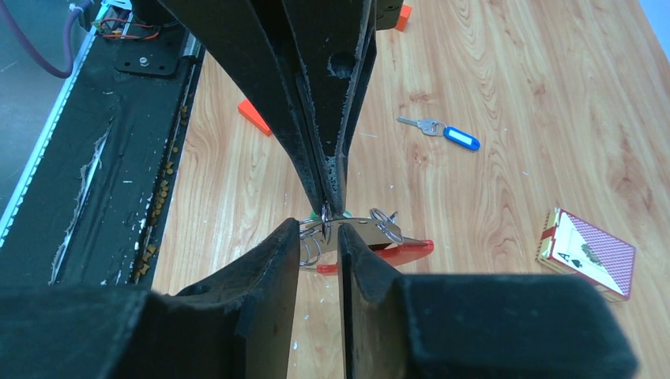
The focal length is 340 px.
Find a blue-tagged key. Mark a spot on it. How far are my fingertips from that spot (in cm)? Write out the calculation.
Where the fingertips would meet: at (317, 228), depth ≈ 14.9 cm
Blue-tagged key: at (461, 140), depth ≈ 41.8 cm
Forward = object depth − fingertip depth = 41.8 − 14.9 = 26.9 cm
Right of the fingertips ≈ 16.6 cm
Down from the fingertips ≈ -7.6 cm
Distance = √(forward² + right² + down²) = √(26.9² + 16.6² + (-7.6)²) = 32.5 cm
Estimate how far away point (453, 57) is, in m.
0.485
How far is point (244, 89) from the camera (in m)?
0.102
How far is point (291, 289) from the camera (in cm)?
11.8
